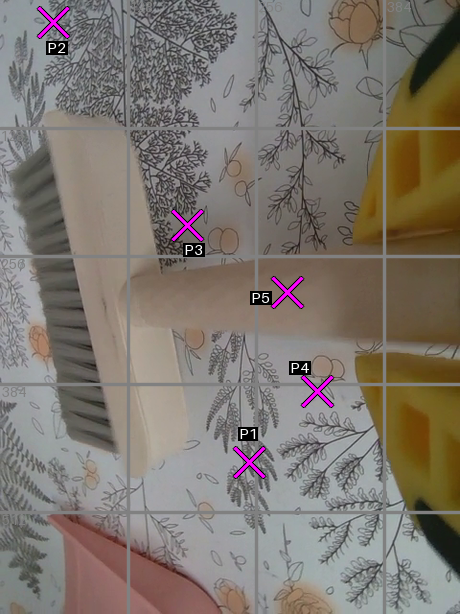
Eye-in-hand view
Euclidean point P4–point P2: 22.1cm
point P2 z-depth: 18.7cm
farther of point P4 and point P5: Point P4
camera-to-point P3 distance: 17.1cm
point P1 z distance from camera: 17.4cm
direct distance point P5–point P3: 9.6cm
